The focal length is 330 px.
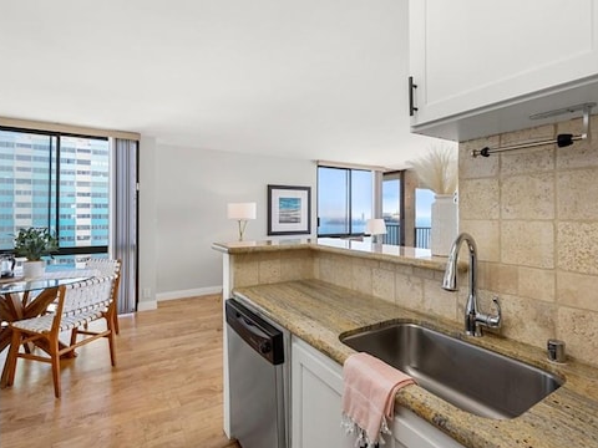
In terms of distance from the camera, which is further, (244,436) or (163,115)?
(163,115)

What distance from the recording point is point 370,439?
889 millimetres

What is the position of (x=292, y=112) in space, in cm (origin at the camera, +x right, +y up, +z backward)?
(-8, 118, -339)

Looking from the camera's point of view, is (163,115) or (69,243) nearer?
(163,115)

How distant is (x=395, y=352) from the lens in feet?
4.57

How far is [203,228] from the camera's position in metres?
5.20

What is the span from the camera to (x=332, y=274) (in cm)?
202

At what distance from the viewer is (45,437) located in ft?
6.38

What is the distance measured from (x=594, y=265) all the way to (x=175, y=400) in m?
2.50

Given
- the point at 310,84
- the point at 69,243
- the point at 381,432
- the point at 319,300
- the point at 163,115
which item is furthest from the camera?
the point at 69,243

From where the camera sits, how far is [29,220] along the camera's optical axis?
3821mm

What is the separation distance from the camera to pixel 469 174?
50.7 inches

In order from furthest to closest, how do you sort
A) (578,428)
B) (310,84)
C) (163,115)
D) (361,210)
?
(361,210) > (163,115) > (310,84) > (578,428)

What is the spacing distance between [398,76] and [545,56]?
6.27 ft

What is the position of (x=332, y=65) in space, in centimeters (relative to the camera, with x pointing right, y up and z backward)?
(23, 114, -231)

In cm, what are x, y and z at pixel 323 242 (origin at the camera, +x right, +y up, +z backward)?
(15, -11, -212)

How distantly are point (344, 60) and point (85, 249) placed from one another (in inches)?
153

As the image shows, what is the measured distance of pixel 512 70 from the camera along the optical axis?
847mm

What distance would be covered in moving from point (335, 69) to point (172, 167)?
11.0 ft

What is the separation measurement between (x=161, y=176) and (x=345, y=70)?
346cm

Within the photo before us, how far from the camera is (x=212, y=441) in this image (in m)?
1.94

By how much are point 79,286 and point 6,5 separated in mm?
1830
